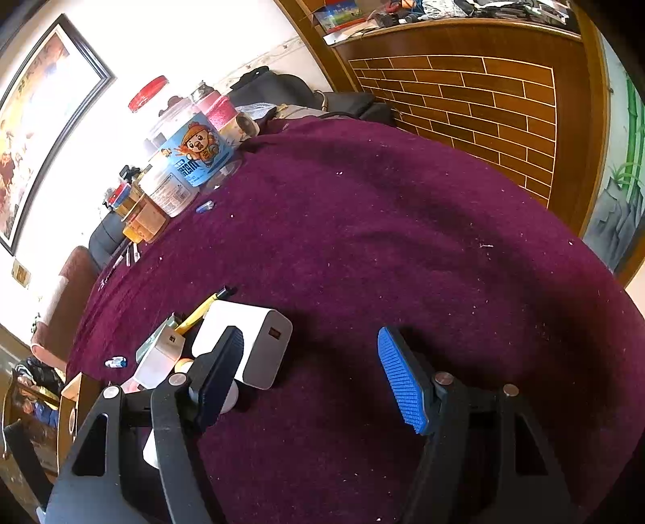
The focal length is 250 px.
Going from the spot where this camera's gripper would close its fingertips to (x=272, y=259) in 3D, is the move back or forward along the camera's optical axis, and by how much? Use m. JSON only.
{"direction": "forward", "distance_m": 0.072}

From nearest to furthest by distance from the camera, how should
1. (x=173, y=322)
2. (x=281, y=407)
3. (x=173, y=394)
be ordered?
(x=173, y=394) < (x=281, y=407) < (x=173, y=322)

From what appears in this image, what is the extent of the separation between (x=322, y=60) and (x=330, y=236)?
1478 mm

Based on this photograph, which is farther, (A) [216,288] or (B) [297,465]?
(A) [216,288]

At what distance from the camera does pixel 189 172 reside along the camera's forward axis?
351 millimetres

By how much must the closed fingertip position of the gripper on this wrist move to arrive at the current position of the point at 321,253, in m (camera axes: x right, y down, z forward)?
(0.007, -0.044, 0.049)

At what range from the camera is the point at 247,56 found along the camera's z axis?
1.13m

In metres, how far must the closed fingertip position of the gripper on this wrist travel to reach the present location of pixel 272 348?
0.03

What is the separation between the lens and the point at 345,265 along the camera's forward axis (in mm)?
160

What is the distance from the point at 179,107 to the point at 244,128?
14.5cm

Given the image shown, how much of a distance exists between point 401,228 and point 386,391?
0.10 metres

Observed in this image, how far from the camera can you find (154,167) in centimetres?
38.2

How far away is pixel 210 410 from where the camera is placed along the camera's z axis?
7.0 cm

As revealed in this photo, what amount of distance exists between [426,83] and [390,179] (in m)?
0.73

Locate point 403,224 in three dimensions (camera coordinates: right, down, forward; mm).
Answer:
(61, -26, 154)

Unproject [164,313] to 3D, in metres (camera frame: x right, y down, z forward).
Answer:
(-0.165, 0.056, 0.245)

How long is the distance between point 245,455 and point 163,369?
93 mm

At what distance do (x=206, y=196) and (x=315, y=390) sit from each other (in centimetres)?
37.2

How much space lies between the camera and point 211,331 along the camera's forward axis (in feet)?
0.48

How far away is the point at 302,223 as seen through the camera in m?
0.21

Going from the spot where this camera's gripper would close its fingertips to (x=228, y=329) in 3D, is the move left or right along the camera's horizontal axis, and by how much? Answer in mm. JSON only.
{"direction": "left", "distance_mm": 38}

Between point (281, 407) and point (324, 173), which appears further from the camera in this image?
point (324, 173)

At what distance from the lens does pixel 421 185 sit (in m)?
0.15

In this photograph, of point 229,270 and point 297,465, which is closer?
point 297,465

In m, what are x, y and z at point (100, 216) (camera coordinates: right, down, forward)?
(-1.502, -0.346, 1.289)

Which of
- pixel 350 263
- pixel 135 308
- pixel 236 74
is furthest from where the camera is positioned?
pixel 236 74

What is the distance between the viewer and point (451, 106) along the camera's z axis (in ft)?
1.85
